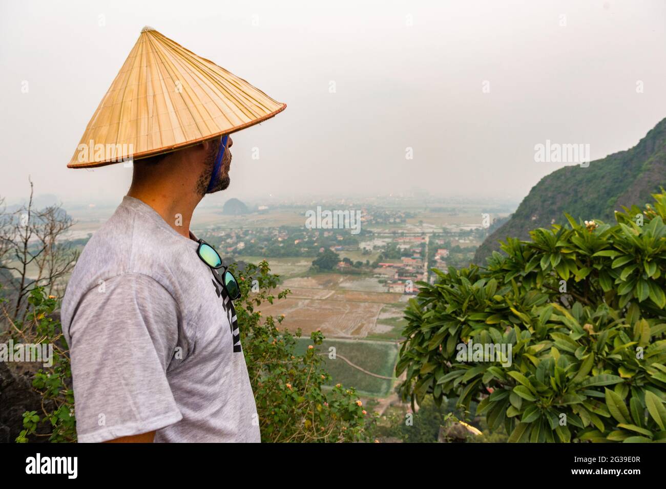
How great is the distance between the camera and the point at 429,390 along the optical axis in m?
1.91

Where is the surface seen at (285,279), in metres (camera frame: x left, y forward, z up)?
(0.30, 2.41, -0.22)

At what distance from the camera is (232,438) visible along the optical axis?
71 cm

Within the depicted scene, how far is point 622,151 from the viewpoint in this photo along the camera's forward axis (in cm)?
675

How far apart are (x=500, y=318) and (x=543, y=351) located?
214 millimetres

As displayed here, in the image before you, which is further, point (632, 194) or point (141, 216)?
point (632, 194)

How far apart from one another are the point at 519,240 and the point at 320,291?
132cm

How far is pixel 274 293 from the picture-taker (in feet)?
7.46

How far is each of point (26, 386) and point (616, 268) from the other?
2.81 m

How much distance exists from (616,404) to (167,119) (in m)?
1.56

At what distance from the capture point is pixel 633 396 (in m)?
1.27

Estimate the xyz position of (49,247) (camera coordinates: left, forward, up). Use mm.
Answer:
(1716, 2307, -19)

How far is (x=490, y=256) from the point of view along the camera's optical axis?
6.72 ft

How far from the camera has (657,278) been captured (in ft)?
5.19

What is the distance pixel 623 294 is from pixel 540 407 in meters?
0.67

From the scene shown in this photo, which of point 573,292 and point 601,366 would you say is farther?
point 573,292

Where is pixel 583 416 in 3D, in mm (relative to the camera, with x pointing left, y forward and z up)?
(-846, 1283, -581)

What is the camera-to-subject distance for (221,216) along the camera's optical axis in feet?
9.04

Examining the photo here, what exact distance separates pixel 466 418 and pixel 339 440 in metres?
0.66

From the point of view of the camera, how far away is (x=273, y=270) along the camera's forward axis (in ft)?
7.58
